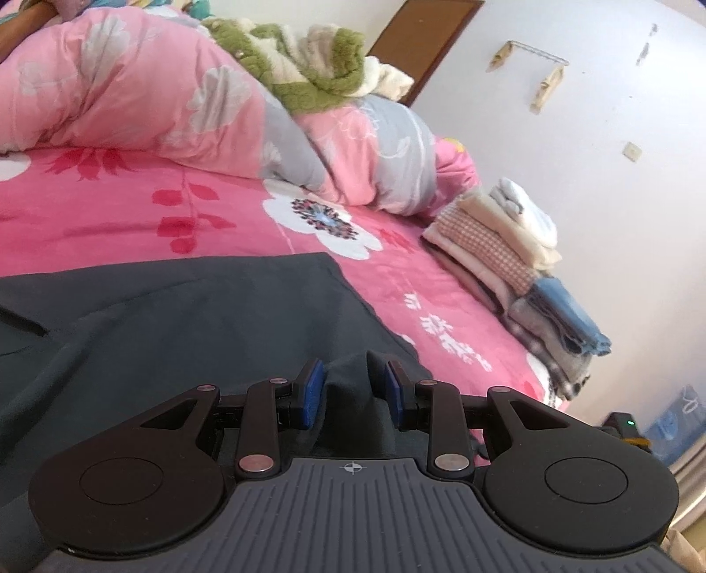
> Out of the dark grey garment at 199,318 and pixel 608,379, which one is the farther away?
Pixel 608,379
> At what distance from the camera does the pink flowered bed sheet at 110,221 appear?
25.8 cm
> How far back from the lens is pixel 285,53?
45.8 cm
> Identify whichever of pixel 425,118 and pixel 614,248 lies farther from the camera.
Pixel 425,118
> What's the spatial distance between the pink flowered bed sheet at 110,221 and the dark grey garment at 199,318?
15.9 cm
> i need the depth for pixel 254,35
44.1 cm
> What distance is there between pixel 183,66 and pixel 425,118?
193.7 cm
